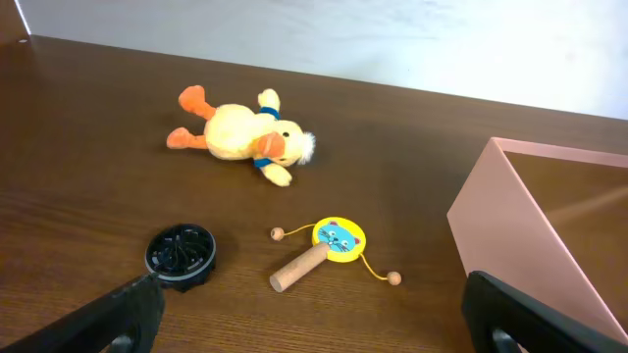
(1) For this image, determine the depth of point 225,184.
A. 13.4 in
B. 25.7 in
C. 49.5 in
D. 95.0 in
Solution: A
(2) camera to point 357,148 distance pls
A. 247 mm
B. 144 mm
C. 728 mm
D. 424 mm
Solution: D
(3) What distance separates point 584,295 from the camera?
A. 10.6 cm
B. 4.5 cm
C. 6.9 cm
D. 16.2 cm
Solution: D
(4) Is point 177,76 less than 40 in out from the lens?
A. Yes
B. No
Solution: A
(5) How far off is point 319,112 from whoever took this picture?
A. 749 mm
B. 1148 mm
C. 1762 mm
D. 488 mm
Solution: D
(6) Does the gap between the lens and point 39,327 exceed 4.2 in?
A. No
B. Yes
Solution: B
